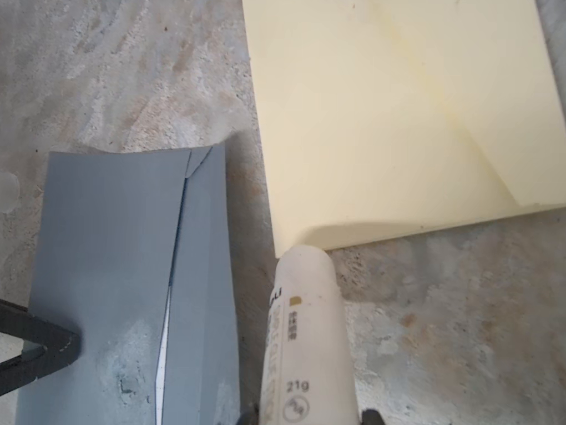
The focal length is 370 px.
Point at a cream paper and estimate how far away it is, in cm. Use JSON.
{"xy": [398, 63], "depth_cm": 14.3}
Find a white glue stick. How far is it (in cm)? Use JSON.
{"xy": [306, 323], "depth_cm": 10.5}
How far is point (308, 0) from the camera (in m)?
0.162
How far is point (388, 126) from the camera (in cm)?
14.4
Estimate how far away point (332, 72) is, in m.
0.155
